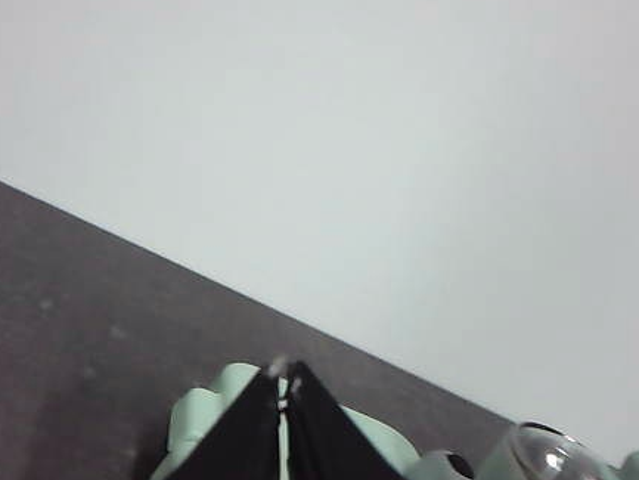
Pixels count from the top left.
> What's the camera's distance to pixel <341, 45>? Answer in cm. Leave out the unit.
71.4
> What's the depth to pixel <133, 328>? Answer in cm. Leave out the unit.
58.9
> camera to pixel <289, 201> distance pls
Answer in cm. Leave out the unit.
77.4
> How far apart are pixel <143, 272> and pixel <396, 176> in real space, point to point? Answer in cm. Leave out the unit.
30.8
> Could you check which is nearer to the camera, pixel <393, 372> or pixel <375, 16>?
pixel <375, 16>
